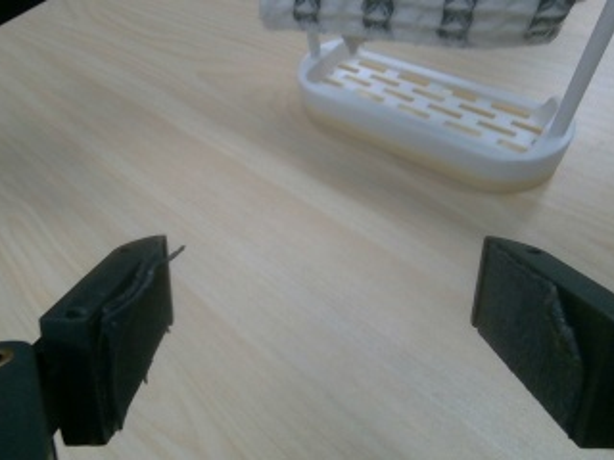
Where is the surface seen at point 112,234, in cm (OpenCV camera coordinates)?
(-11.9, 0.3, 24.8)

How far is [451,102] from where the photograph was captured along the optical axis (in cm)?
26.0

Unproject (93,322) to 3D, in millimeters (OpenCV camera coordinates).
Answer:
(-33, 14, 62)

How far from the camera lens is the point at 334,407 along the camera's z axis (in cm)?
17.9

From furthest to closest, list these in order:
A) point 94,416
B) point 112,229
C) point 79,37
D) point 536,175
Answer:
point 79,37, point 112,229, point 536,175, point 94,416

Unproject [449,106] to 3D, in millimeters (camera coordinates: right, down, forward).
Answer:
(87, -76, 259)

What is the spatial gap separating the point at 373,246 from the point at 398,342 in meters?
0.052

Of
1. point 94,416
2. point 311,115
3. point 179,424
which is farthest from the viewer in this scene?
point 311,115

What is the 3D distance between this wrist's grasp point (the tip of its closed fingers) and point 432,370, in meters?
0.102

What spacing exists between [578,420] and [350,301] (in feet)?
0.447

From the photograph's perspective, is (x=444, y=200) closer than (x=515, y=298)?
No

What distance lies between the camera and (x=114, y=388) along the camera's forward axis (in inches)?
2.58

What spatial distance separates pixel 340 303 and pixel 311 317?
16 millimetres

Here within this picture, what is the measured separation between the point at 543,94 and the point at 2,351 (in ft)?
1.000

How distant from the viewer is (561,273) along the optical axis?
7.9cm

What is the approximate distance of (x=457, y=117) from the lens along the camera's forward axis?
25.3cm

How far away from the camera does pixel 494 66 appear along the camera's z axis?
0.292 metres

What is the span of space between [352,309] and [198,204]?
11.5cm

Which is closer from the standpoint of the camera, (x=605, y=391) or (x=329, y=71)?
(x=605, y=391)

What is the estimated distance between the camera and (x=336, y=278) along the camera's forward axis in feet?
0.700

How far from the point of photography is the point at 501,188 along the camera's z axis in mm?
227

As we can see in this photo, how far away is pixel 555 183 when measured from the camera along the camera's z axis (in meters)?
0.230

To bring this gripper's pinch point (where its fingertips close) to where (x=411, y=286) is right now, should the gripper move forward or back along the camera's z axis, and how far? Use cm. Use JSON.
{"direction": "forward", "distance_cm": 9.3}

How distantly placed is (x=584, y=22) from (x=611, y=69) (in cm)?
5.6

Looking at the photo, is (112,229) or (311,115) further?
(311,115)

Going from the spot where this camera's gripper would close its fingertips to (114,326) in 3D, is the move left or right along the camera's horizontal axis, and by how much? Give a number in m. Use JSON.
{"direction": "left", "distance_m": 0.033}

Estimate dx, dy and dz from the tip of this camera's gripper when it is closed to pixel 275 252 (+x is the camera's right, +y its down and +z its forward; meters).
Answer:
(-0.020, 0.005, 0.114)
